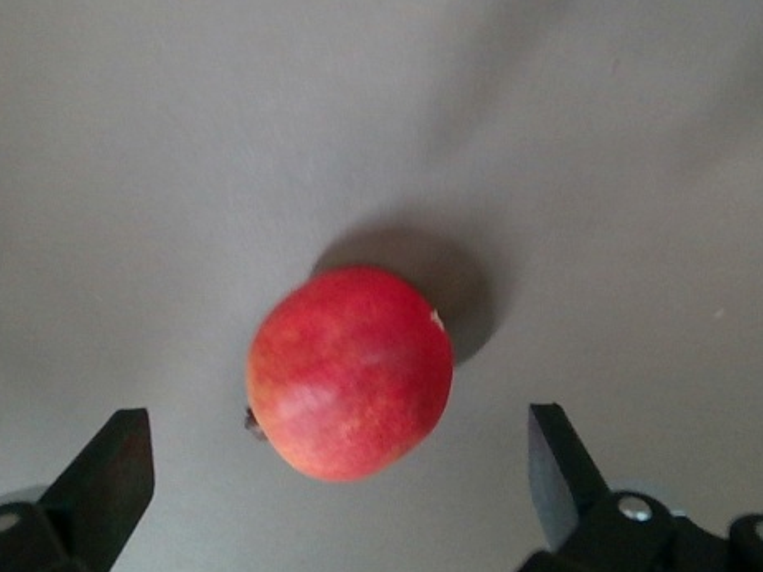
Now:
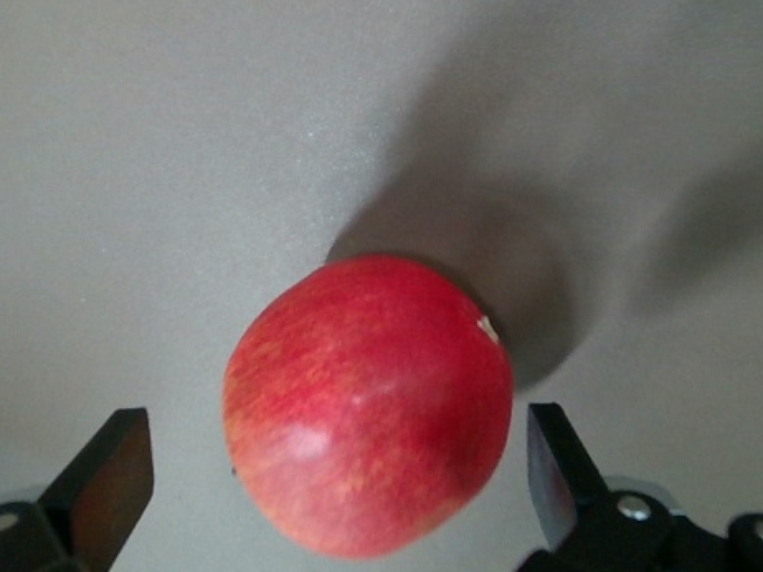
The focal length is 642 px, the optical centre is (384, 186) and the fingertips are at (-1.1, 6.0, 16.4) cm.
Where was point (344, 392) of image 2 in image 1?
[348, 363]
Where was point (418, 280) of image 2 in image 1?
[391, 287]
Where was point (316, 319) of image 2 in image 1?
[323, 315]
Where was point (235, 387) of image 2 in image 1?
[264, 362]
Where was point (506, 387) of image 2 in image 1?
[447, 358]
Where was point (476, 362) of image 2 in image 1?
[431, 341]
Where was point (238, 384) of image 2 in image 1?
[267, 360]
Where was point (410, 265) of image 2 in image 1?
[383, 275]
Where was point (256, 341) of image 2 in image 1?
[278, 330]
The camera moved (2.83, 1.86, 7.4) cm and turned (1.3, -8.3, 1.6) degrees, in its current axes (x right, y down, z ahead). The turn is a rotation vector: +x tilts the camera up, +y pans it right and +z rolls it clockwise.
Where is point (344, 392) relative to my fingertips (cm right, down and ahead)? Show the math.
Same point in image 1: (348, 363)
Lens distortion: small
Corrected for the turn = (348, 363) rotated by (-1.3, 8.3, -1.6) degrees = (446, 379)
Disparity in x = 446 - 344 = 102 px
Pixels from centre = 446 - 384 = 62 px
Depth = (focal length × move right - pixels from centre × move ahead) / disparity = (642 × 2.83 - 62 × 7.4) / 102 = (1816.86 - 458.8) / 102 = 1358.06 / 102 = 13.3 cm
Right of the camera = (x - centre x) × depth / focal length = (344 - 384) × 13.3 / 642 = -0.8 cm
Down from the camera = (y - centre y) × depth / focal length = (392 - 186) × 13.3 / 642 = 4.3 cm
From the fingertips = (right, down, depth) - fingertips = (-0.8, 4.3, 13.3) - (-1.1, 6.0, 16.4) = (0.3, -1.7, -3.1) cm
Is that point where the fingertips would close? no
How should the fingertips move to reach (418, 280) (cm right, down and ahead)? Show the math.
Same point in image 1: (391, 287)
Lens distortion: small
Corrected for the turn = (391, 287) rotated by (-1.3, 8.3, -1.6) degrees = (488, 302)
Disparity in x = 488 - 418 = 70 px
Pixels from centre = 488 - 384 = 104 px
Depth = (focal length × move right - pixels from centre × move ahead) / disparity = (642 × 2.83 - 104 × 7.4) / 70 = (1816.86 - 769.6) / 70 = 1047.26 / 70 = 15.0 cm
Right of the camera = (x - centre x) × depth / focal length = (418 - 384) × 15.0 / 642 = 0.8 cm
Down from the camera = (y - centre y) × depth / focal length = (280 - 186) × 15.0 / 642 = 2.2 cm
From the fingertips = (right, down, depth) - fingertips = (0.8, 2.2, 15.0) - (-1.1, 6.0, 16.4) = (1.9, -3.8, -1.4) cm
Is that point where the fingertips would close? no
